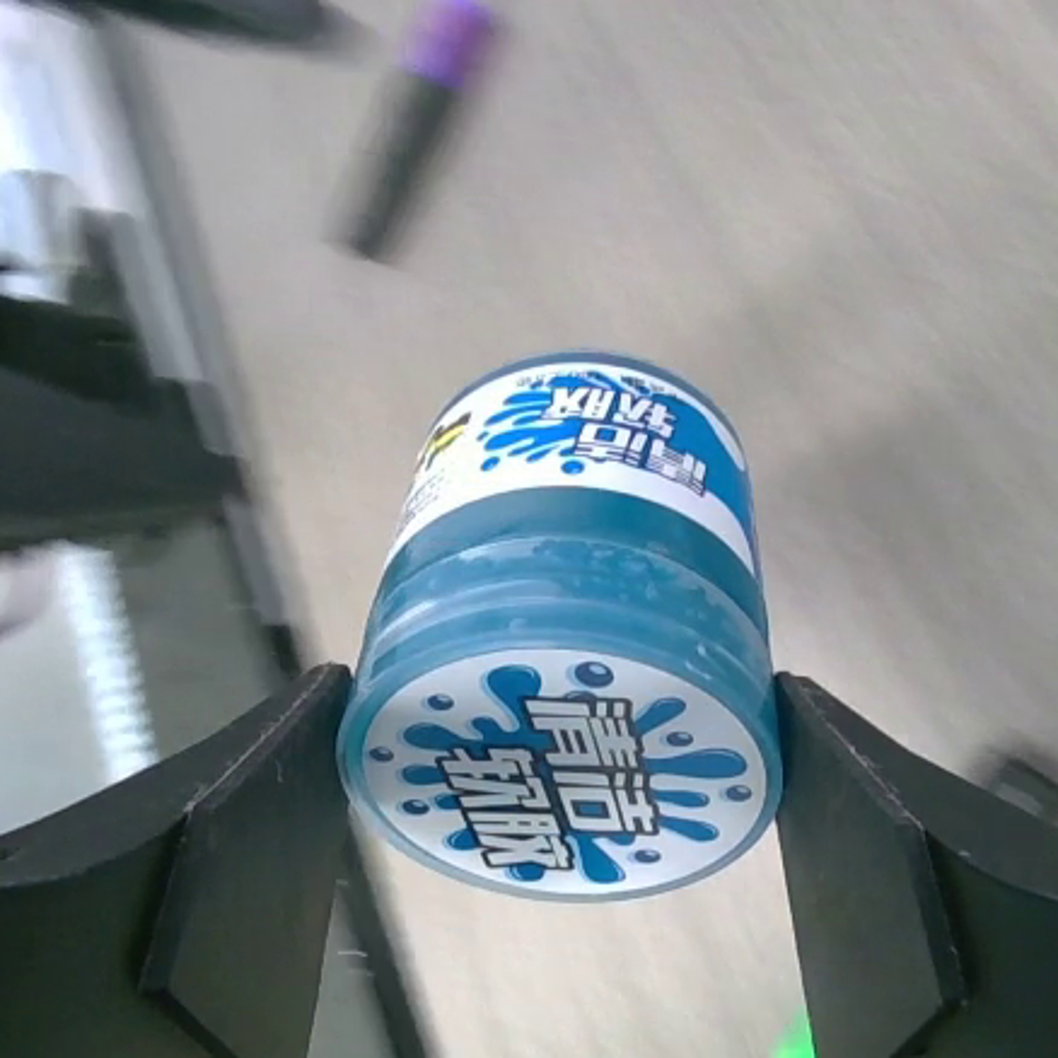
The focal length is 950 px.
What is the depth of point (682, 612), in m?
0.122
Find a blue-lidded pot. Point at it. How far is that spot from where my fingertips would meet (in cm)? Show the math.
Where the fingertips would meet: at (565, 693), depth ≈ 14.9 cm
Blue-lidded pot: at (561, 730), depth ≈ 12.4 cm
Forward = object depth − fingertip depth = 12.4 − 14.9 = -2.5 cm
Right of the fingertips ≈ 0.0 cm
Down from the fingertips ≈ 0.2 cm
Total distance = √(forward² + right² + down²) = √((-2.5)² + 0.0² + 0.2²) = 2.5 cm
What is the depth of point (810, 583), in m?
0.274
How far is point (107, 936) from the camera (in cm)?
6.6
